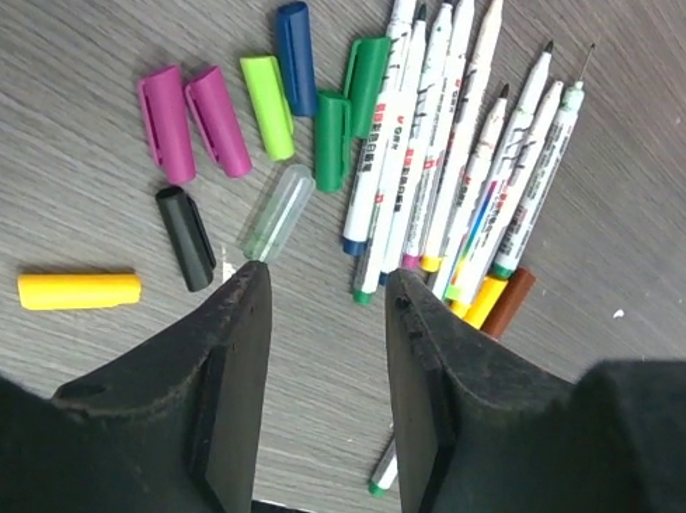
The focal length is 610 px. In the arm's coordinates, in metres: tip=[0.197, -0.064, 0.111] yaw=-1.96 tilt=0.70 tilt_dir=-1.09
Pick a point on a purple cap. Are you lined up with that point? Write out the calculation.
Purple cap: pixel (209, 101)
Where the gripper would land, going straight down: (201, 170)
Error right in the image ≈ 0.002 m
Error up in the image ≈ 0.028 m
Image right, in the arm's axes = (cos(yaw), sin(yaw)) = (cos(-1.96), sin(-1.96)) = (-0.379, -0.925)
Image up, in the arm's axes = (-sin(yaw), cos(yaw)) = (0.925, -0.379)
Move = error right · image right + error up · image up = 0.002 · (-0.379, -0.925) + 0.028 · (0.925, -0.379) = (0.025, -0.012) m
Goal = tip + move = (0.197, -0.064) + (0.025, -0.012) = (0.222, -0.076) m
Length of the move = √(0.025² + (-0.012)²) = 0.028 m
Lined up (within 0.02 m)? 0.028 ≥ 0.02, so no
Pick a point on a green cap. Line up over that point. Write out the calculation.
Green cap: pixel (371, 46)
Where the gripper would land, going straight down: (201, 170)
Error right in the image ≈ 0.067 m
Error up in the image ≈ 0.044 m
Image right, in the arm's axes = (cos(yaw), sin(yaw)) = (cos(-1.96), sin(-1.96)) = (-0.379, -0.925)
Image up, in the arm's axes = (-sin(yaw), cos(yaw)) = (0.925, -0.379)
Move = error right · image right + error up · image up = 0.067 · (-0.379, -0.925) + 0.044 · (0.925, -0.379) = (0.015, -0.079) m
Goal = tip + move = (0.197, -0.064) + (0.015, -0.079) = (0.212, -0.143) m
Length of the move = √(0.015² + (-0.079)²) = 0.080 m
Lined up already (within 0.02 m)? 0.080 ≥ 0.02, so no
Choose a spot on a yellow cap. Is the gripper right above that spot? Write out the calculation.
Yellow cap: pixel (48, 292)
Where the gripper would land, going straight down: (201, 170)
Error right in the image ≈ -0.059 m
Error up in the image ≈ -0.034 m
Image right, in the arm's axes = (cos(yaw), sin(yaw)) = (cos(-1.96), sin(-1.96)) = (-0.379, -0.925)
Image up, in the arm's axes = (-sin(yaw), cos(yaw)) = (0.925, -0.379)
Move = error right · image right + error up · image up = -0.059 · (-0.379, -0.925) + (-0.034) · (0.925, -0.379) = (-0.009, 0.067) m
Goal = tip + move = (0.197, -0.064) + (-0.009, 0.067) = (0.188, 0.003) m
Length of the move = √((-0.009)² + 0.067²) = 0.068 m
Lined up (within 0.02 m)? 0.068 ≥ 0.02, so no
